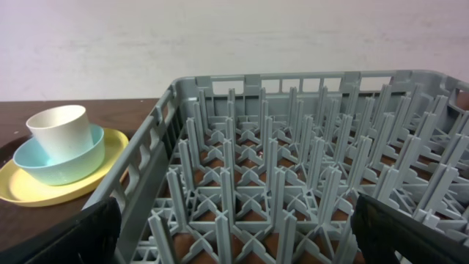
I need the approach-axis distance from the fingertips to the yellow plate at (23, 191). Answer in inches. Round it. 8
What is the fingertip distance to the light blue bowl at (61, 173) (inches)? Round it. 13
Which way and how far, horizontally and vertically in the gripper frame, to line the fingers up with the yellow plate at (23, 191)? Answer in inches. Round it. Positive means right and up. [-12, -6]
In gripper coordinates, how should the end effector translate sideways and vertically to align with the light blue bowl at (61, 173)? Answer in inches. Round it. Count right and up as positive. [-10, -5]
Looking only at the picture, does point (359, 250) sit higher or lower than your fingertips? lower
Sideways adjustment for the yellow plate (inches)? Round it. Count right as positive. -12
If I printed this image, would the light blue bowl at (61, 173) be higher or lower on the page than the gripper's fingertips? higher
